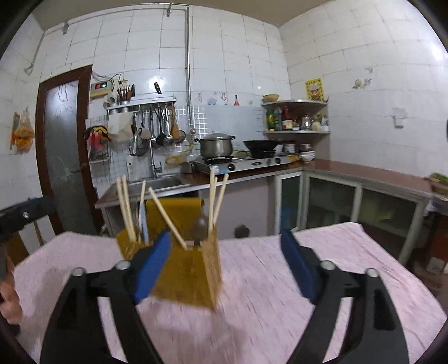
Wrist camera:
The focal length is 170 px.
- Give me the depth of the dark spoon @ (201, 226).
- I'd say 24.9 cm.
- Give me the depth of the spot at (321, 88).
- I'd say 147.0 cm.
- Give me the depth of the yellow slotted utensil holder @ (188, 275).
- I'd say 20.7 cm.
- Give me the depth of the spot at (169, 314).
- I'd say 20.8 cm.
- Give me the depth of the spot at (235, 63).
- I'd say 150.3 cm.
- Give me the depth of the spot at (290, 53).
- I'd say 166.7 cm.
